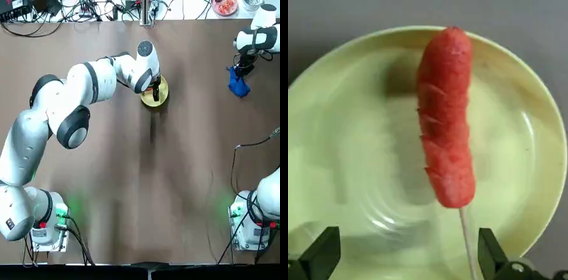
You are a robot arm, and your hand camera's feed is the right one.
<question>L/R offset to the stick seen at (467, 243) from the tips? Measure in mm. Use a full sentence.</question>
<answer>To line the gripper up with the stick seen at (467, 243), it needs to move 39 millimetres to the right.</answer>
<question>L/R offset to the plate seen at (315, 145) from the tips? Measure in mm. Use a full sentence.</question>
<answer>To line the gripper up with the plate seen at (315, 145), it needs to move 56 millimetres to the left.</answer>
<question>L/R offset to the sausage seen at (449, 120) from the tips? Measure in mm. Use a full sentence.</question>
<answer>To line the gripper up with the sausage seen at (449, 120), it needs to move 22 millimetres to the right.</answer>
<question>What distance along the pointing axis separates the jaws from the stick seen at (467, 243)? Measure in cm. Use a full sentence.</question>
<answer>The remaining forward travel before the fingers are even with the stick seen at (467, 243) is 1.8 centimetres.</answer>
